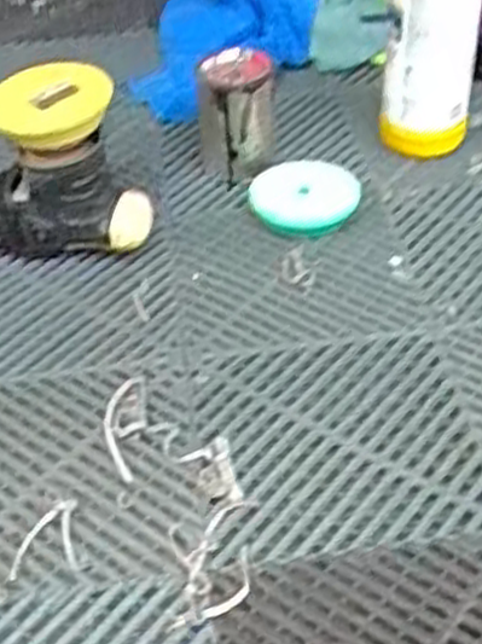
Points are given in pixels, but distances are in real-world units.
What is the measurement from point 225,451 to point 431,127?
1.437ft

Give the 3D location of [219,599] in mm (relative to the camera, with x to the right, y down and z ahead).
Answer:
(-13, 172, 585)

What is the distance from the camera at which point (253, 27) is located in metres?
1.11

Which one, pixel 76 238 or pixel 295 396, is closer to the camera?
pixel 295 396

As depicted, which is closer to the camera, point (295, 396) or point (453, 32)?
point (295, 396)

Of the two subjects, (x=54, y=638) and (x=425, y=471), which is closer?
(x=54, y=638)

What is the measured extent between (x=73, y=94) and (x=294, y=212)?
21.8 cm

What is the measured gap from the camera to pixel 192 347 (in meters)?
0.77

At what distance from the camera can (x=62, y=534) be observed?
631 millimetres

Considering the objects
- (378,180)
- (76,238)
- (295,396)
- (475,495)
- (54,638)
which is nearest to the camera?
(54,638)

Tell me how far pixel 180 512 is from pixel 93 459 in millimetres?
80

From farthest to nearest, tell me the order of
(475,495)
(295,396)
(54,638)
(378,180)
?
1. (378,180)
2. (295,396)
3. (475,495)
4. (54,638)

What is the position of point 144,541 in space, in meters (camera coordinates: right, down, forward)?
(-0.064, 0.145, 0.625)

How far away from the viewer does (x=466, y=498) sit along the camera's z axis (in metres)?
0.64

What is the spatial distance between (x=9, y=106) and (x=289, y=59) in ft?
1.22

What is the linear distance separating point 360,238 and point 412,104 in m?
0.16

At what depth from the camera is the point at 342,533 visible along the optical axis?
621 millimetres

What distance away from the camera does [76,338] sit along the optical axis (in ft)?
2.55

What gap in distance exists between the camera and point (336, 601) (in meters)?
0.59

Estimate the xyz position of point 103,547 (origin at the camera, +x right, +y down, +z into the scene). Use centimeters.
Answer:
(-9.1, 14.9, 62.2)

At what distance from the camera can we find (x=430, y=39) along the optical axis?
87.5 centimetres

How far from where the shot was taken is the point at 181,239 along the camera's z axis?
87.9 cm

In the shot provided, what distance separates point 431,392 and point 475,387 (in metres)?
0.03
